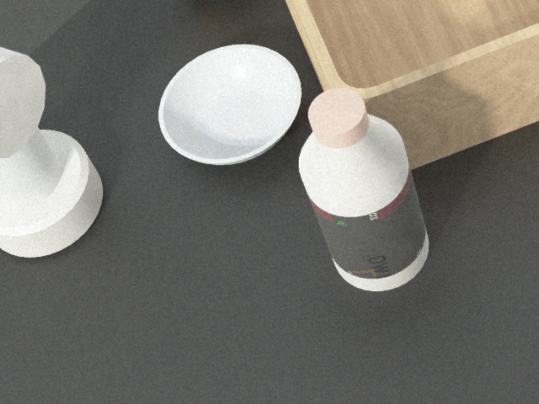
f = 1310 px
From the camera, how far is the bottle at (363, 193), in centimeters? 69.6
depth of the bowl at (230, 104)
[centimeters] 87.8
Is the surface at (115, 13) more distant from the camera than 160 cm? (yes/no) No.
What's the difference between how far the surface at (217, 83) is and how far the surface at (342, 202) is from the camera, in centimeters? 18.4
